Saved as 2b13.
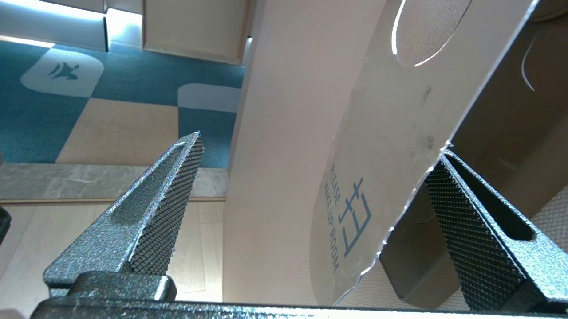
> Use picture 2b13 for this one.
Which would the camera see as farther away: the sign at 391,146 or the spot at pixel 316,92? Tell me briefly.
the spot at pixel 316,92
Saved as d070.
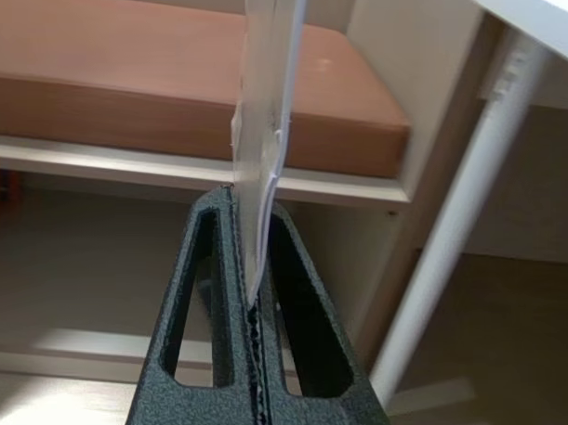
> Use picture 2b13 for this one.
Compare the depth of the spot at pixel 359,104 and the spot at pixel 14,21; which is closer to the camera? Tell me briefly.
the spot at pixel 359,104
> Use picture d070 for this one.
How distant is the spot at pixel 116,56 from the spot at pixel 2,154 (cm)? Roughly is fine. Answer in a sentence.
My estimate is 23 centimeters.
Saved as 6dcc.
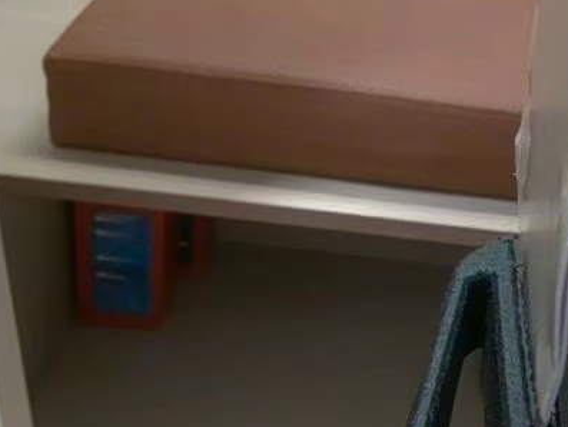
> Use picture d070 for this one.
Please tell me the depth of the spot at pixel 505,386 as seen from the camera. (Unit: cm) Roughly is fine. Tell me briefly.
Approximately 124 centimeters.
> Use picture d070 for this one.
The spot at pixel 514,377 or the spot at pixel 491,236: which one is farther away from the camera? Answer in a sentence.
It would be the spot at pixel 491,236.
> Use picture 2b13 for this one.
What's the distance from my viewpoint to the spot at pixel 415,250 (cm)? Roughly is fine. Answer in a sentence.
It's about 15 centimeters away.
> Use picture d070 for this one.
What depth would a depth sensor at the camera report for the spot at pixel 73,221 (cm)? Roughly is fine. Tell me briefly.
122 centimeters or so.
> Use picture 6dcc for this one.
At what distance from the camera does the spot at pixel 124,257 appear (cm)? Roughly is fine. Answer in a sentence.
The depth is 116 centimeters.
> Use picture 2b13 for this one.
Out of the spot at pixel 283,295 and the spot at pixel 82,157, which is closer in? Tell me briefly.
Closer: the spot at pixel 283,295
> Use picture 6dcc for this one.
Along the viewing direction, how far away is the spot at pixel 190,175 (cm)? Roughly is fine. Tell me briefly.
85 centimeters.
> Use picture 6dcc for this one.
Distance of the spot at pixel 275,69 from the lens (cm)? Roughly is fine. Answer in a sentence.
The depth is 83 centimeters.
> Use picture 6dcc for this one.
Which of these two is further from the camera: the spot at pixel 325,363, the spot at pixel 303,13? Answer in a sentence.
The spot at pixel 325,363 sits farther back.
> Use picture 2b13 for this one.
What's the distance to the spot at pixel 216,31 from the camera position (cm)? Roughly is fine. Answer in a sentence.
The depth is 271 centimeters.
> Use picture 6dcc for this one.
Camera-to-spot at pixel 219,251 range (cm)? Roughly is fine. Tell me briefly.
Depth: 135 centimeters.
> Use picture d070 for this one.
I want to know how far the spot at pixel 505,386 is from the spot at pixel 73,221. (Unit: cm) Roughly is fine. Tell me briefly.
Approximately 92 centimeters.
